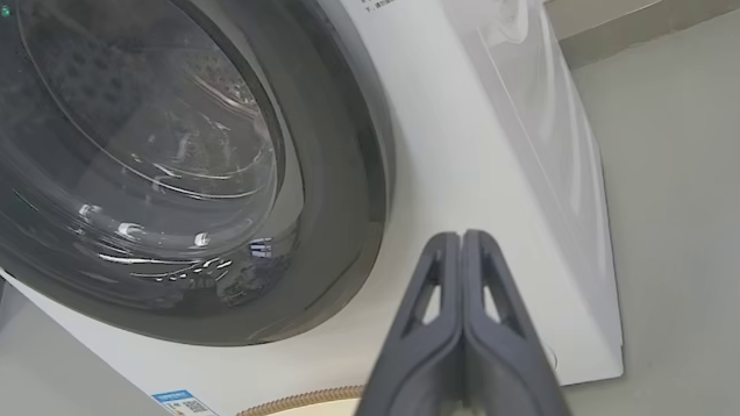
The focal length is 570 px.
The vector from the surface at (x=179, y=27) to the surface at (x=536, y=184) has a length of 283 mm.
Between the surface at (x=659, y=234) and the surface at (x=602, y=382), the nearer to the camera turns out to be the surface at (x=602, y=382).
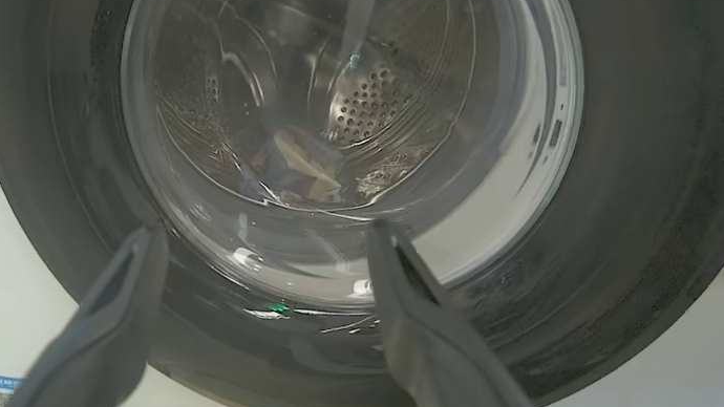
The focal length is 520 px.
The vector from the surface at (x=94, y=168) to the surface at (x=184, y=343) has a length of 145 mm.
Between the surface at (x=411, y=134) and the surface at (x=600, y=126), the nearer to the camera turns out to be the surface at (x=600, y=126).
